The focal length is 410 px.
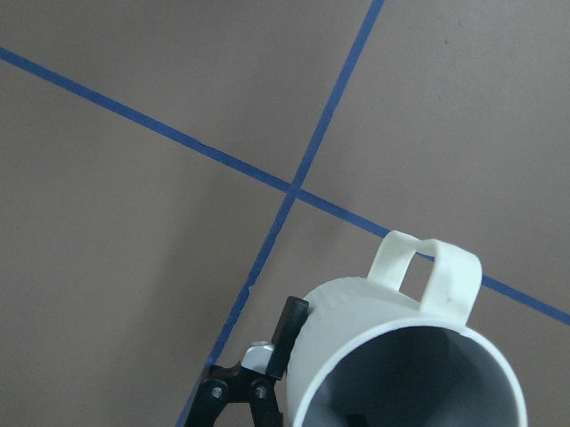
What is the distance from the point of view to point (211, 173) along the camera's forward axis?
1.282ft

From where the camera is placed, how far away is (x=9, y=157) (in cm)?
38.5

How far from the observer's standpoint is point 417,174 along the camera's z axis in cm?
39.5

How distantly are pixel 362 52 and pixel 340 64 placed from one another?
0.078 feet

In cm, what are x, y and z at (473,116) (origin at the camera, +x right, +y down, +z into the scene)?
(17.8, -9.4, 39.2)

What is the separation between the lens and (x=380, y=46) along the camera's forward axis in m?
0.385

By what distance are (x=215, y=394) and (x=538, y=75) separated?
1.309 feet

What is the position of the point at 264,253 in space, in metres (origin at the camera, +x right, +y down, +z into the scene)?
(-0.020, 0.036, 0.398)

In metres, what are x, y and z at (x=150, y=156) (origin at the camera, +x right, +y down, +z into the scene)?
(-0.126, -0.056, 0.388)

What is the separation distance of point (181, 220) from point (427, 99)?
25.9 centimetres

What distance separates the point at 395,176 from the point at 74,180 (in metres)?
0.303

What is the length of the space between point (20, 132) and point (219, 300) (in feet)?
0.799

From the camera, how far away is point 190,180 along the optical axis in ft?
1.282

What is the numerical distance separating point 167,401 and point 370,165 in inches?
11.97

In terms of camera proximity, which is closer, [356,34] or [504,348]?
[356,34]

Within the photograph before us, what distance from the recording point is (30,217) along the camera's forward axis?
0.390 meters

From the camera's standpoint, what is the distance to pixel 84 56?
38.0cm

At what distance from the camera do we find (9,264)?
393mm

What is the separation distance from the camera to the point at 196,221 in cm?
39.4
